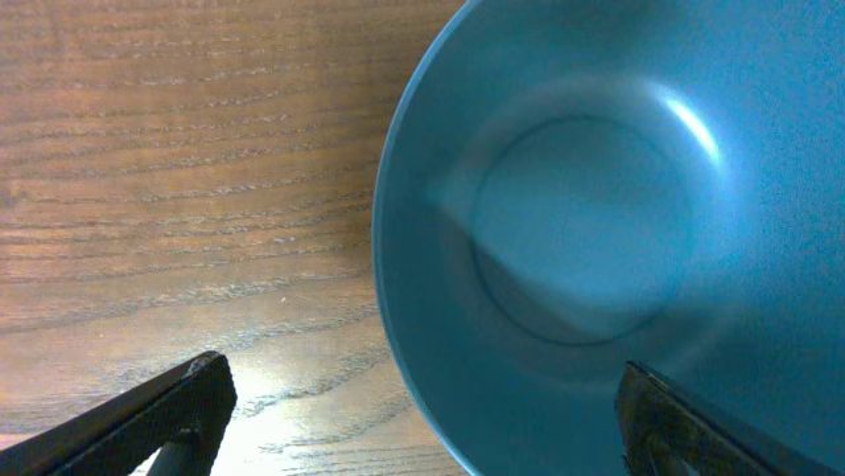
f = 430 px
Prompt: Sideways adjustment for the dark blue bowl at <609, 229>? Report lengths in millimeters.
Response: Right by 78 millimeters

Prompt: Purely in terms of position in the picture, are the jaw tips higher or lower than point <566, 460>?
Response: Higher

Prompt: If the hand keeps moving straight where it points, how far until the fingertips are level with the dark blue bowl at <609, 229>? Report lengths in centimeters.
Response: 9.0 centimeters

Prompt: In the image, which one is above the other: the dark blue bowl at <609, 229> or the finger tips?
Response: The dark blue bowl at <609, 229>

